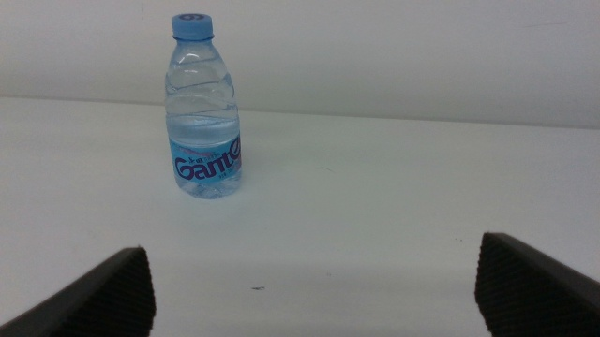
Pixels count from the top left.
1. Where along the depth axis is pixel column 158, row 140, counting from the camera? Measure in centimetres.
approximately 50.8 cm
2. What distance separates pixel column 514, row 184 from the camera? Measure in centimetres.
approximately 46.8 cm
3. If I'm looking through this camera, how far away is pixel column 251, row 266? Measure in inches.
approximately 13.5 in
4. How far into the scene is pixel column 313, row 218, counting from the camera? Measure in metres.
approximately 0.398 m
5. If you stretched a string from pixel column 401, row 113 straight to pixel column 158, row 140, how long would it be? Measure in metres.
approximately 0.362 m
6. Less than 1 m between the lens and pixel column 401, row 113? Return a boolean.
true
